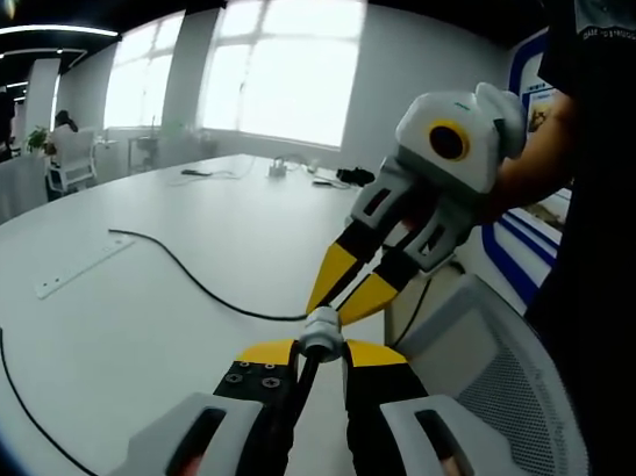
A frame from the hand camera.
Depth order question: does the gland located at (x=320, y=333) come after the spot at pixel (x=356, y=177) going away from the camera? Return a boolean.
False
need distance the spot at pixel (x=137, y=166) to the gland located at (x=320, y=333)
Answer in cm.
About 357.3 cm apart.
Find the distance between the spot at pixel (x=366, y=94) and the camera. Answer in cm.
It's roughly 199.1 cm from the lens.
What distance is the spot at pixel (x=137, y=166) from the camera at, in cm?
Close to 255.3 cm.
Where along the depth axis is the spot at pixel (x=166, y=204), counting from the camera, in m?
The depth is 0.710 m.
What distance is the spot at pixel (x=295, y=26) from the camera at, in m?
Depth: 1.872 m.
